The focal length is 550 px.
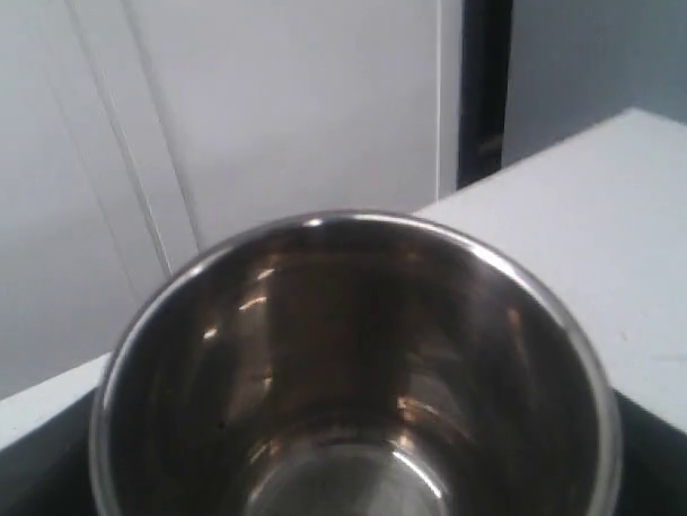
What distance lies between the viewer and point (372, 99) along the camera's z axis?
103.1 centimetres

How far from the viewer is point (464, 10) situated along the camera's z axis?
104.5 cm

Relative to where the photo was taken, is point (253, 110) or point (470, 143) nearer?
point (253, 110)

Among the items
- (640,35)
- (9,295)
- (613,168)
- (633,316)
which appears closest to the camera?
(633,316)

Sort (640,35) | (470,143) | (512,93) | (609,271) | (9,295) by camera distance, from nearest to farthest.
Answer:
(609,271) → (640,35) → (9,295) → (512,93) → (470,143)

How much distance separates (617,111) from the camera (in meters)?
0.847

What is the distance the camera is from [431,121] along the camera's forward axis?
45.28 inches

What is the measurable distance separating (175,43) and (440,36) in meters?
0.515

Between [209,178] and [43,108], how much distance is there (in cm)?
26.2

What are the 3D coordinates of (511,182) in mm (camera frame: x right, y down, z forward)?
(184, -83, 606)

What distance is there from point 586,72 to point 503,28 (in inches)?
9.51

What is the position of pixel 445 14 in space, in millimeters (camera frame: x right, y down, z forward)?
(190, -456, 1027)

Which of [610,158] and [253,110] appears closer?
[610,158]

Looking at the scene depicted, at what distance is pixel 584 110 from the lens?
926 millimetres

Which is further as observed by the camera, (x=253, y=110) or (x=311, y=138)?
(x=311, y=138)

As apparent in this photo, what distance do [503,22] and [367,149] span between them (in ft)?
1.176

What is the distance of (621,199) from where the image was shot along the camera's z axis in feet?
1.853

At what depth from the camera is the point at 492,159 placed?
1292 mm

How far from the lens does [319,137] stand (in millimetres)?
999

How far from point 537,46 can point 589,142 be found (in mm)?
422

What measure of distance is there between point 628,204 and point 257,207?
24.53 inches

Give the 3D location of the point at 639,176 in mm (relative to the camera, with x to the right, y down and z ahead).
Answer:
(314, -87, 593)

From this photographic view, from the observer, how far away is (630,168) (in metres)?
0.606
